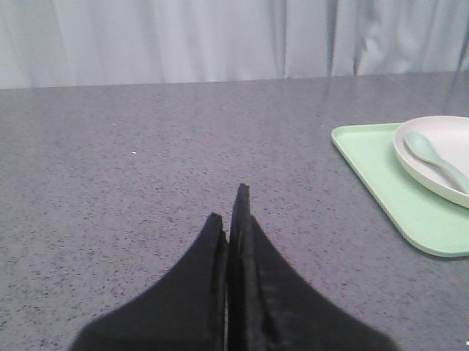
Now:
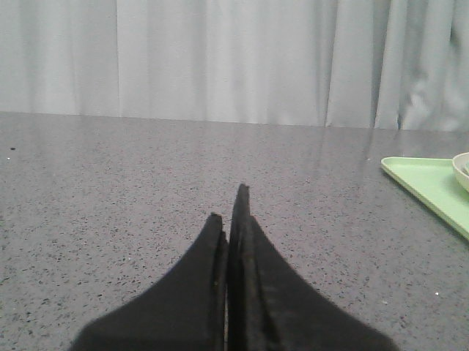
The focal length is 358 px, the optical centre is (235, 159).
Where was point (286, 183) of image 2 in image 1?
[243, 169]
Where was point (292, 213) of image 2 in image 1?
hidden
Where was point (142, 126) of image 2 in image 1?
[98, 97]
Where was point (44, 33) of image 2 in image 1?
out of view
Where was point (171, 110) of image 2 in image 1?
[125, 74]
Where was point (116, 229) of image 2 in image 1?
[90, 250]
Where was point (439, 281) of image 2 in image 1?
[364, 274]
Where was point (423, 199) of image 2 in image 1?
[363, 179]
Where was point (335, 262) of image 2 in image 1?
hidden
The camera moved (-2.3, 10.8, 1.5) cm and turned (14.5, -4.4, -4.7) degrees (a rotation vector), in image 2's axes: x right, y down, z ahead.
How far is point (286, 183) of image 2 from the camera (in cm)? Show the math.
Match in image 1: (243, 169)
Lens distortion: small
Without the rotation = (243, 169) rotated by (-14.5, 4.4, 4.7) degrees = (267, 264)
Parallax in y = 264 - 183 = 81 px
Pixels from centre = 264 - 159 = 105 px
Depth = (focal length * move down - pixels from centre * move ahead) / parallax = (358 * 10.8 - 105 * 1.5) / 81 = (3866.4 - 157.5) / 81 = 3708.9 / 81 = 45.8 cm
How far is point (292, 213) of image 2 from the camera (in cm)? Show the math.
Match in image 1: hidden, so can't triangulate
Depth: about 37.7 cm
